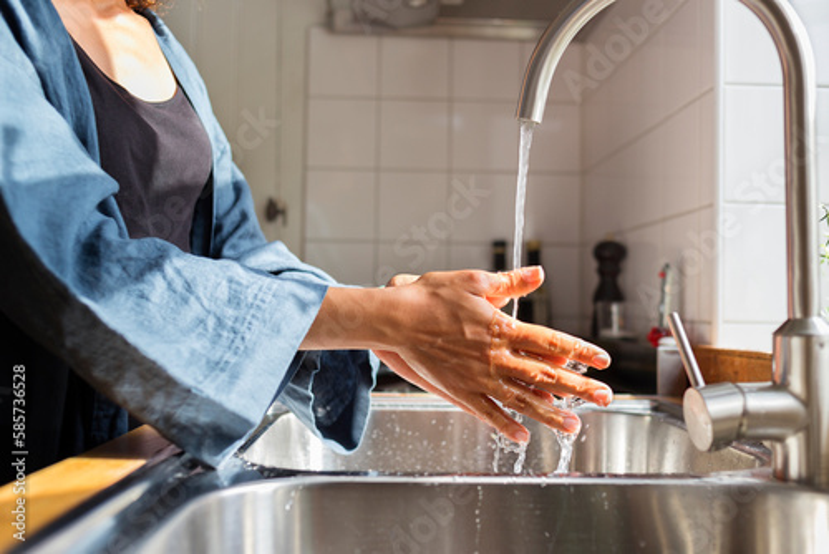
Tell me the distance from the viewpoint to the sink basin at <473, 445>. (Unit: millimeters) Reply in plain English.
From the viewpoint of this photo, the sink basin at <473, 445> is 778mm away.
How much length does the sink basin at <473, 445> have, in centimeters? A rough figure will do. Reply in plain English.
Measured end to end, the sink basin at <473, 445> is approximately 37cm.
